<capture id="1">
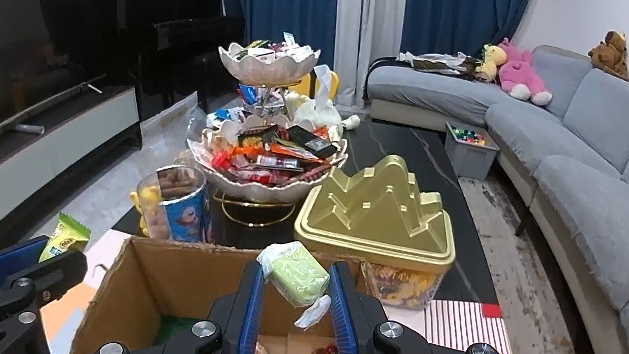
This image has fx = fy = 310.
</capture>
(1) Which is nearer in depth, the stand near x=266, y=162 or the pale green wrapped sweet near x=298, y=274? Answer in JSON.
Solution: {"estimate": "pale green wrapped sweet"}
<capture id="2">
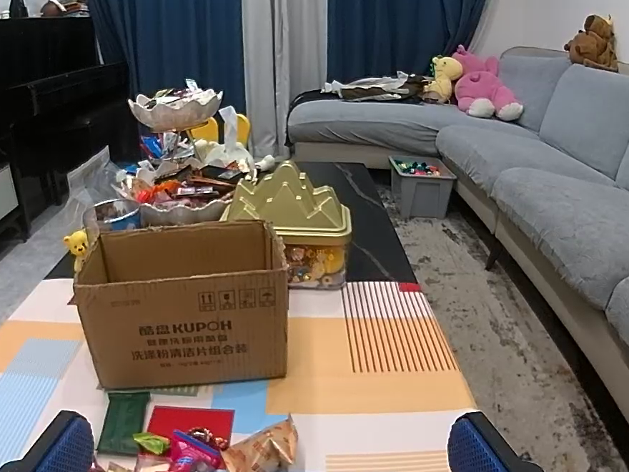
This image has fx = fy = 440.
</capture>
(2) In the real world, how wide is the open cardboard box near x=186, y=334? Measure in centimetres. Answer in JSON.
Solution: {"estimate_cm": 23}
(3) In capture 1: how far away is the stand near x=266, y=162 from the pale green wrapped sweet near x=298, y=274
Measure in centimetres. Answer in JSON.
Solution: {"estimate_cm": 39}
